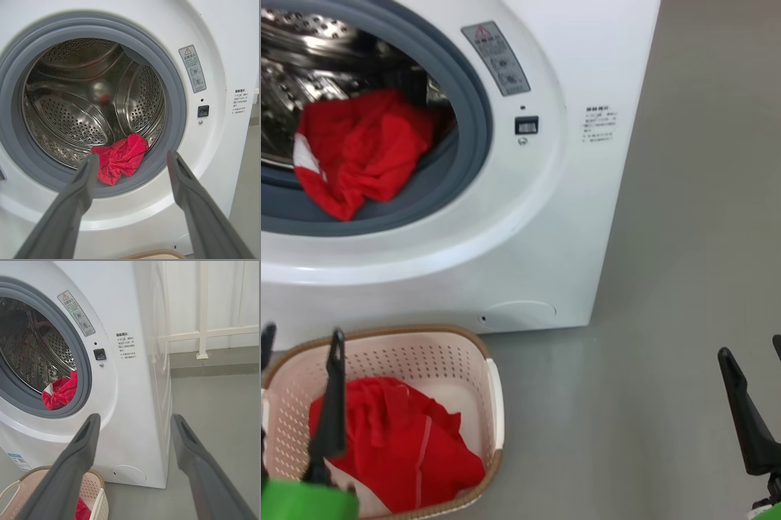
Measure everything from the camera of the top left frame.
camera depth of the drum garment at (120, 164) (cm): 38.2
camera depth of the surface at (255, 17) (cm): 24.8
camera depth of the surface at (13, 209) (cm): 33.2
